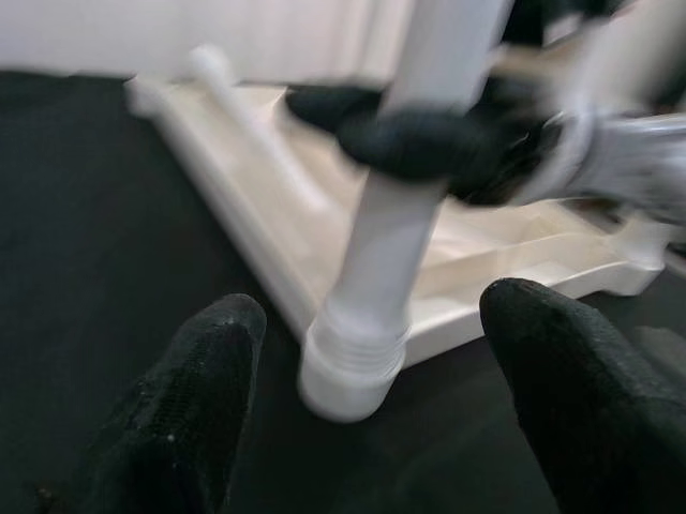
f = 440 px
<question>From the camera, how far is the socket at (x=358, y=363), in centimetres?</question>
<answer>Somewhere near 21.9 centimetres.</answer>
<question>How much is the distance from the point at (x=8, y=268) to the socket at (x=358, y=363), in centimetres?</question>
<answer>My estimate is 24.1 centimetres.</answer>
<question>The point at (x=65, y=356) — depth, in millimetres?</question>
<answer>It's roughly 239 millimetres from the lens.</answer>
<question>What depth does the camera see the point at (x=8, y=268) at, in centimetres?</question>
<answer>Roughly 28.3 centimetres from the viewpoint.</answer>
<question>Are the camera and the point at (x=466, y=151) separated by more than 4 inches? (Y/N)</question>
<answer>Y.</answer>
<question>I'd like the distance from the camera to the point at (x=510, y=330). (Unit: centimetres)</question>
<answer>The point at (x=510, y=330) sits about 8.9 centimetres away.</answer>
